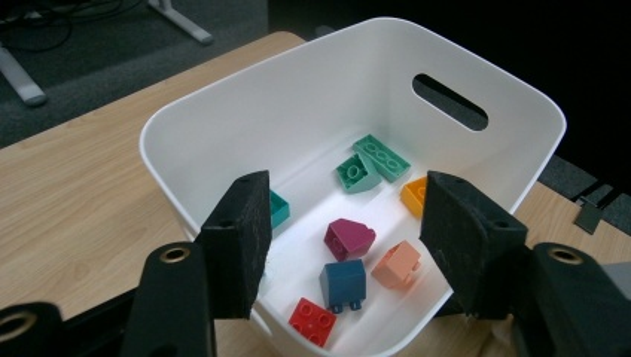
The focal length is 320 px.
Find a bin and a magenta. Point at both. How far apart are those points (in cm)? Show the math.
Bin: at (223, 104), depth ≈ 22.2 cm
Magenta: at (347, 238), depth ≈ 27.6 cm
Difference across the image ≈ 13.6 cm
Depth difference = 27.6 − 22.2 = 5.4 cm
Distance = √(difference across the image² + depth difference²) = √(13.6² + 5.4²) = 14.6 cm
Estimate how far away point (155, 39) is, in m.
1.584
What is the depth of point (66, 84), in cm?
131.7
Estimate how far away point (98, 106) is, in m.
1.265
